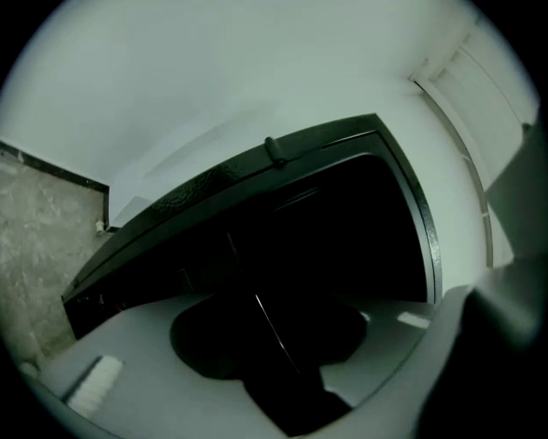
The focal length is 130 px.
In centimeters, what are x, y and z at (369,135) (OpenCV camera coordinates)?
(7.6, -6.7, 8.1)

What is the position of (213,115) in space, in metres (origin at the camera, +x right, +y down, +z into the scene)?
(-0.281, -0.486, 0.485)

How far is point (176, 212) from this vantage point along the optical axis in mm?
81

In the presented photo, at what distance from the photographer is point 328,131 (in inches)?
3.19

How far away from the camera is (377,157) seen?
0.080 m

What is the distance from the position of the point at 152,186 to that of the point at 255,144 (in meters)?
0.541

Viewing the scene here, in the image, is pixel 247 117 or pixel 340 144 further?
pixel 247 117

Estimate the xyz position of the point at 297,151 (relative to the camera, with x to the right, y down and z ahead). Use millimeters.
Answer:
(15, -44, 80)

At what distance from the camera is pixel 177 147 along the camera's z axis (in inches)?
19.24

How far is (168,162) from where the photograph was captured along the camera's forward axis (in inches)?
19.65

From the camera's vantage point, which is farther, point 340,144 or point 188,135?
point 188,135

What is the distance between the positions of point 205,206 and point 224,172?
2.6 centimetres

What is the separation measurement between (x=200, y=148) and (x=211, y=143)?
5.7 cm

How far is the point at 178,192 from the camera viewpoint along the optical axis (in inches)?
3.19

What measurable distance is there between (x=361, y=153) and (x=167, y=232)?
15.4 cm

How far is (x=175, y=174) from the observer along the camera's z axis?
50.0 cm

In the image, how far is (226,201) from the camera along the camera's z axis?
3.16 inches

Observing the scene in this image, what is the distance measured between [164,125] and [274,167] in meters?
0.765

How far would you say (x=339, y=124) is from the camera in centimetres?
8.2

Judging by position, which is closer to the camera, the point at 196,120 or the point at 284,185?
the point at 284,185

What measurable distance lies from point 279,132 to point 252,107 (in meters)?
0.196
